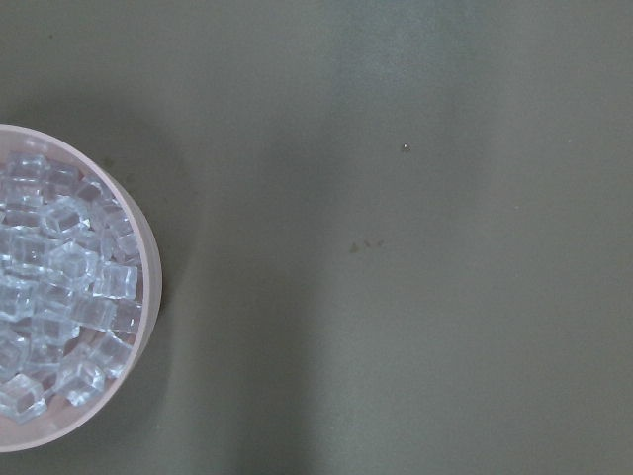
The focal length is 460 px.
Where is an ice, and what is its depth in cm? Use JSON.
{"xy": [23, 403], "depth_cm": 30.6}
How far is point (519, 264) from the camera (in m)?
0.35
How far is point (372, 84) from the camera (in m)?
0.36
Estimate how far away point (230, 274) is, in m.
0.36
